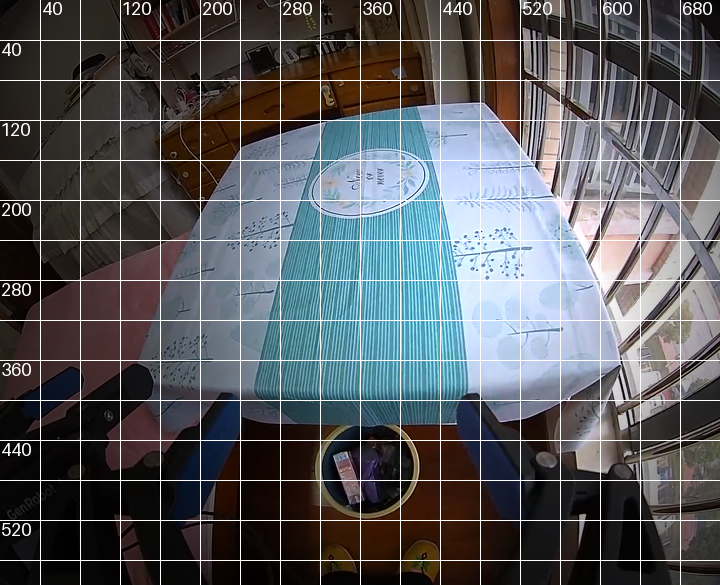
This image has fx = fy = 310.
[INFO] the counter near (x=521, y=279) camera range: 31.9cm.
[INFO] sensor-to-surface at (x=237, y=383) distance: 32.2cm.
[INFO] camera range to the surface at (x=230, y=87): 120.4cm.
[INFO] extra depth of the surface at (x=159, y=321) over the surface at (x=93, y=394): 33.2cm.
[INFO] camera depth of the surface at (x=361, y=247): 40.0cm.
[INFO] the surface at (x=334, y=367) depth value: 31.1cm.
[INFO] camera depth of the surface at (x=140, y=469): 5.9cm.
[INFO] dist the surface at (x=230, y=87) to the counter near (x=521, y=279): 161.5cm.
